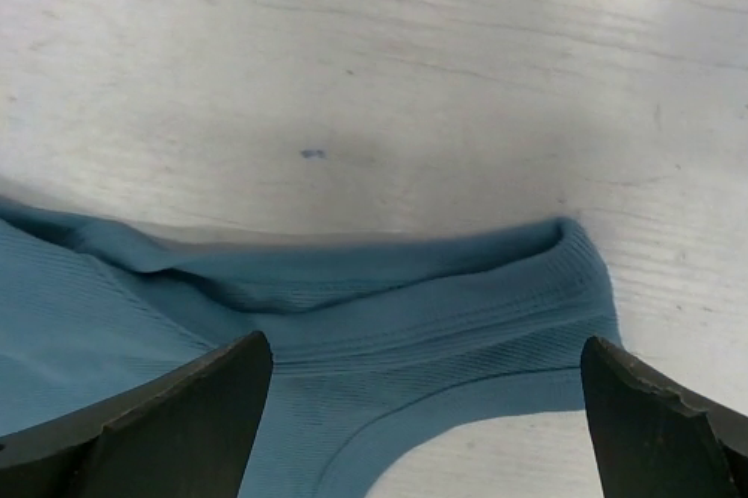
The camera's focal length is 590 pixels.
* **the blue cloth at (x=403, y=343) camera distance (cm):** 20.6
